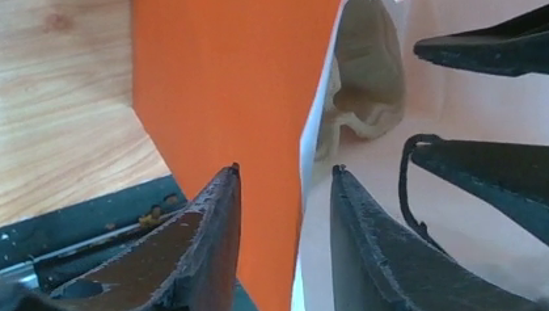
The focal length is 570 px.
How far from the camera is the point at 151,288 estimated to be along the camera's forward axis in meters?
0.074

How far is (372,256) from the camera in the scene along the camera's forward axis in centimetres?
8.8

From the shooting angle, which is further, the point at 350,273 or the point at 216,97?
the point at 216,97

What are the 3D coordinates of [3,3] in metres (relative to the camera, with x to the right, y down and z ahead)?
(-0.155, -0.087, 0.320)

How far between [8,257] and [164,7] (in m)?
0.213

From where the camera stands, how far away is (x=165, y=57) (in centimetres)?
27.1

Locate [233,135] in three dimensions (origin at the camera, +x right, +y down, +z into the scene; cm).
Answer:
(-1.3, -0.7, 18.5)

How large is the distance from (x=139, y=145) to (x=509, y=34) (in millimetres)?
256

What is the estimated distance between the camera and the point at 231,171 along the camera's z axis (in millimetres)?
137

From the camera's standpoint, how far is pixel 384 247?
0.092m

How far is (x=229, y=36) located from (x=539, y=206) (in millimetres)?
111

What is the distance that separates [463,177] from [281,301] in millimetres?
84

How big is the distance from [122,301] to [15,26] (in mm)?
304

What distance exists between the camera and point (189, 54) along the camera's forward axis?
23.1 centimetres

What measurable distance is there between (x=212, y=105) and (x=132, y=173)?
194 mm

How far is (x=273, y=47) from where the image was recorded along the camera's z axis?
153 mm

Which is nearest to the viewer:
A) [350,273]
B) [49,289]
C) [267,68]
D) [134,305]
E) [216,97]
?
[134,305]

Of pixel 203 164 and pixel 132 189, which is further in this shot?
pixel 132 189

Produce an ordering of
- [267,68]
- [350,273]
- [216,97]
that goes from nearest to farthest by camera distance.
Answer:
[350,273] < [267,68] < [216,97]

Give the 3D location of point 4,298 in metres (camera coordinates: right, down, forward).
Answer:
(-0.016, 0.008, 0.034)

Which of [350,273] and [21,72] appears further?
[21,72]

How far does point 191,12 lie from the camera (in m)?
0.226

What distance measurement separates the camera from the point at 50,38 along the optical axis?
33.6 centimetres
